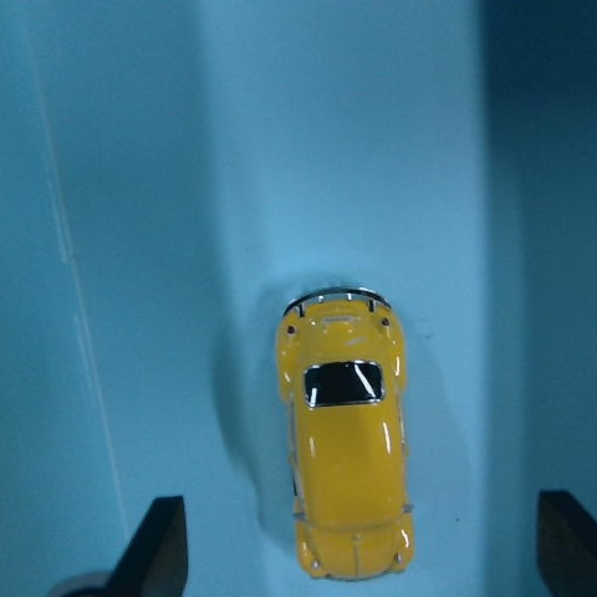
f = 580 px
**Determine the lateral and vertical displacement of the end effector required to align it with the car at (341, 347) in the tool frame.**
left: 0.003 meters and up: 0.038 meters

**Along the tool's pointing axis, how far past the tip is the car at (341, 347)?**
0.036 meters

